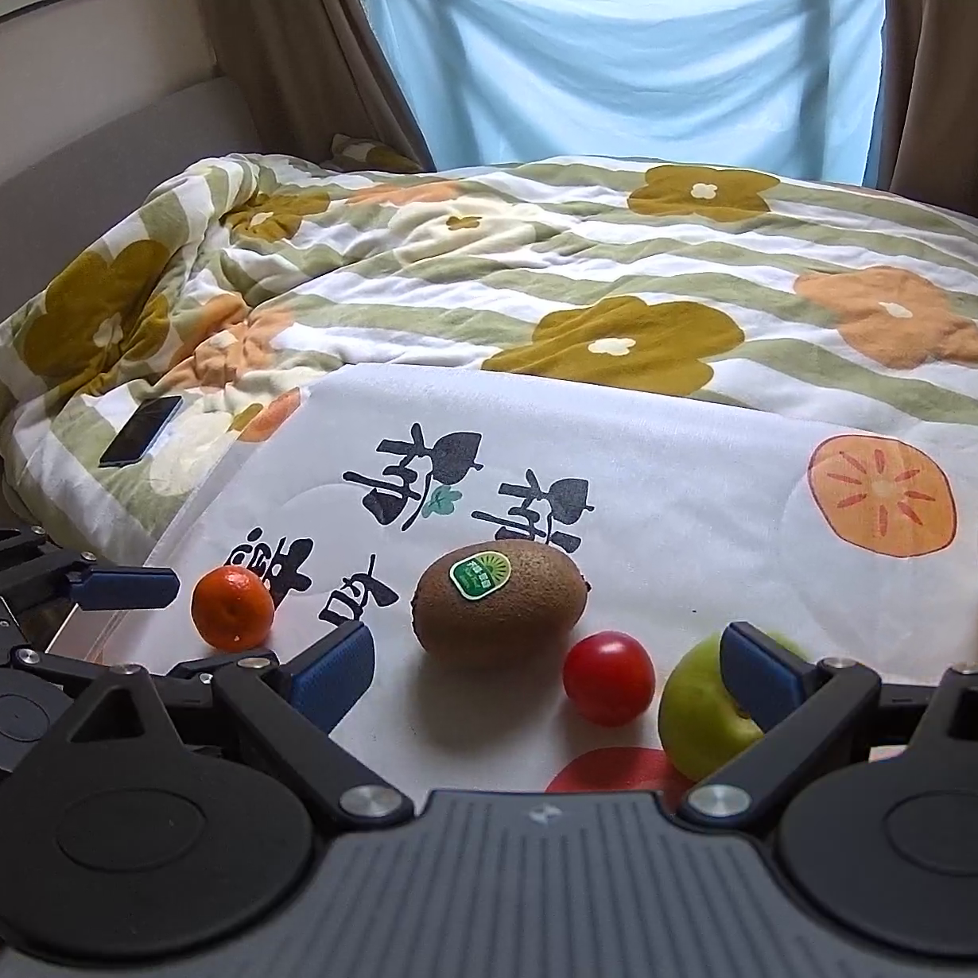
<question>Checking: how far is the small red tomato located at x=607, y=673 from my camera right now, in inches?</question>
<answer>Estimated at 7.4 inches.</answer>
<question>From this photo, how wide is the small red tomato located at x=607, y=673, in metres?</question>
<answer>Something like 0.030 metres.</answer>
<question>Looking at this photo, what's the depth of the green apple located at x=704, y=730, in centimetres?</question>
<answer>Close to 15.4 centimetres.</answer>
